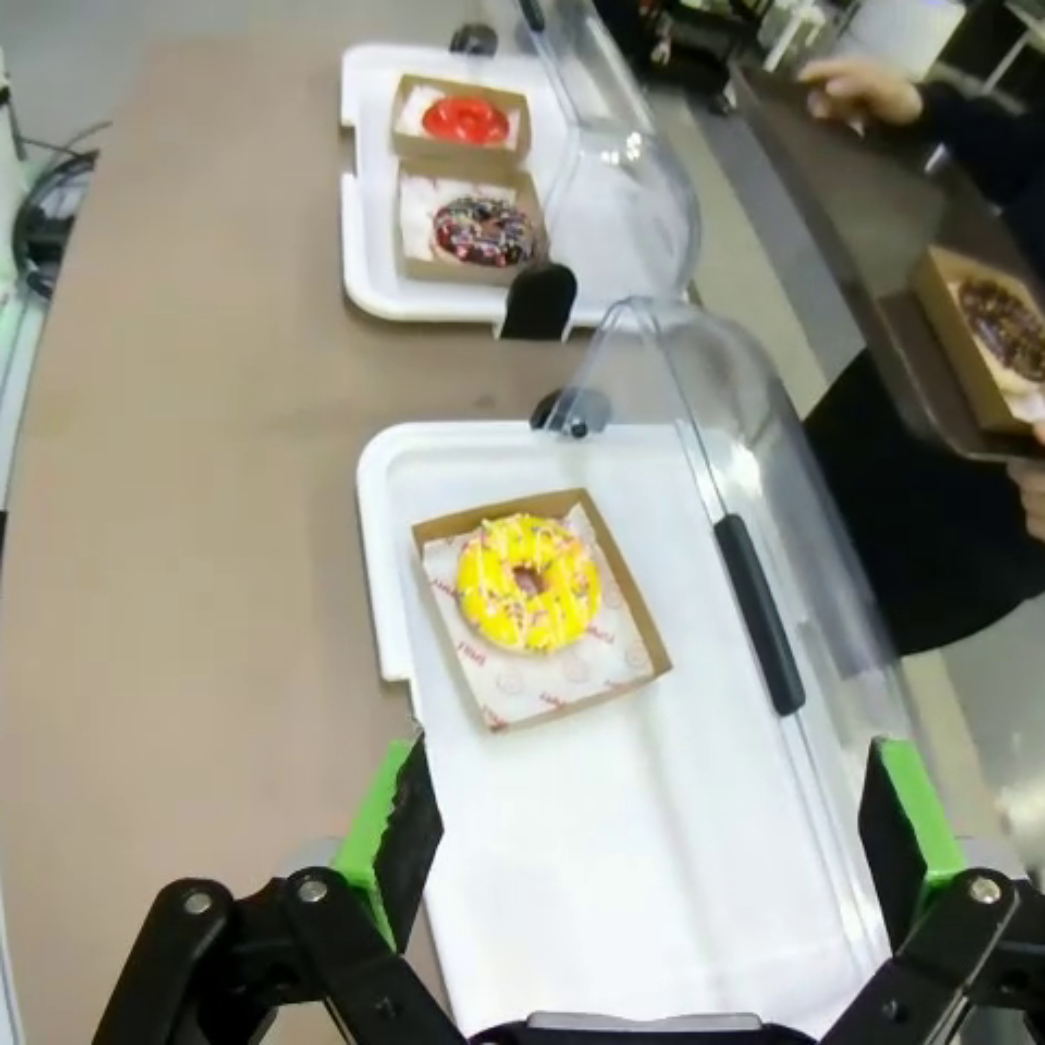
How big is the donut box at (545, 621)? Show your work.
Real size ≈ 14.3 cm
Edge pixels: (505, 502), (575, 710)
Size in the image = √((575 − 505)² + (710 − 502)²) = 219 px
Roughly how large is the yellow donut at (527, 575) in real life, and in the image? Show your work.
Real size ≈ 9.1 cm
Edge pixels: (458, 583), (599, 583)
Size in the image = 599 − 458 = 141 px
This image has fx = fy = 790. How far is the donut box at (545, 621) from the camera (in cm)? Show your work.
Depth = focal length × real size ÷ size in the image = 790 × 14.3 ÷ 219 = 51.6 cm
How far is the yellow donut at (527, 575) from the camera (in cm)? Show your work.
Depth = focal length × real size ÷ size in the image = 790 × 9.1 ÷ 141 = 51.0 cm
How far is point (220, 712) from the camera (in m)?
0.412
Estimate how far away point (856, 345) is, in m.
2.414
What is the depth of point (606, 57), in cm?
57.6
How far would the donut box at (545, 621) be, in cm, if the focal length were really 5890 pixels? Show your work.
Depth = focal length × real size ÷ size in the image = 5890 × 14.3 ÷ 219 = 384.6 cm
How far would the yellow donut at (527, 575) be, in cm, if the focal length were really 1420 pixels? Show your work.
Depth = focal length × real size ÷ size in the image = 1420 × 9.1 ÷ 141 = 91.6 cm
